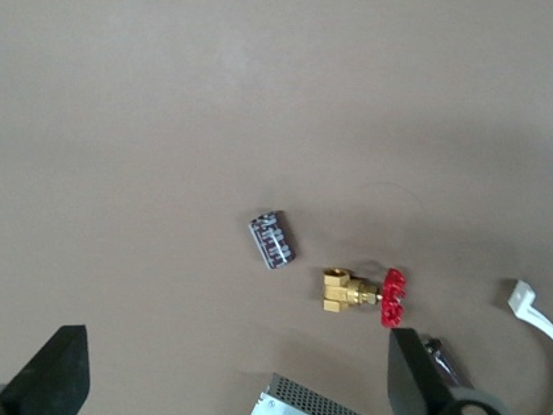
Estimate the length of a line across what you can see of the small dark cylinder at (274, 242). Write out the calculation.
True span ≈ 5.0 cm
Edge pixels: (263, 214), (284, 265)
Span in pixels = √((284 − 263)² + (265 − 214)²) = 55 px
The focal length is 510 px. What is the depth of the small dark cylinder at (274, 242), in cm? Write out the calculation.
Depth = focal length × true span / span in pixels = 510 × 5.0 / 55 = 46.4 cm
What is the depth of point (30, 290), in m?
0.537
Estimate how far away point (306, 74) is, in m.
0.466
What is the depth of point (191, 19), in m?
0.475
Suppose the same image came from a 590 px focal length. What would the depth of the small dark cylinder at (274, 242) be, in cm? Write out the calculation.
Depth = focal length × true span / span in pixels = 590 × 5.0 / 55 = 53.6 cm
